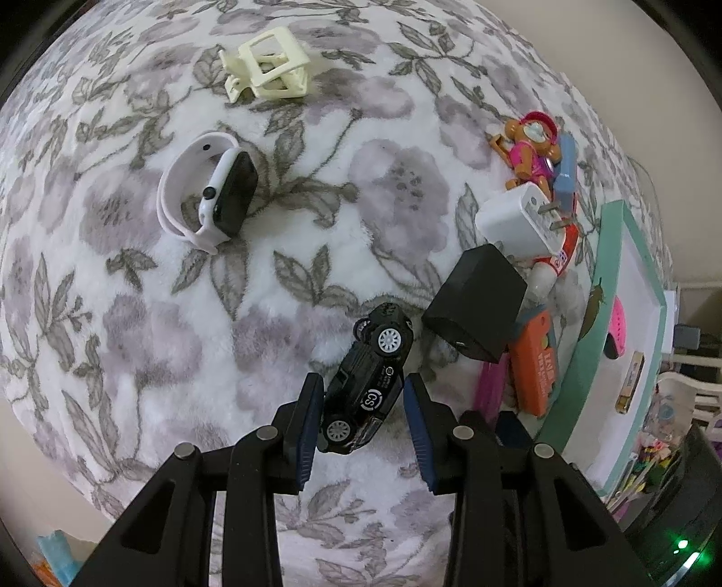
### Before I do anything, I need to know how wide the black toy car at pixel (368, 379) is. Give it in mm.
About 29 mm across.

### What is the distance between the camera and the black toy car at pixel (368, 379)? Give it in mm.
About 110 mm.

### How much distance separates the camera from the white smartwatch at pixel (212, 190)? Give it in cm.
It's about 9.1 cm away.

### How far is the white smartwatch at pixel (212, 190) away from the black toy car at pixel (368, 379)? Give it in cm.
Looks like 9.9 cm.

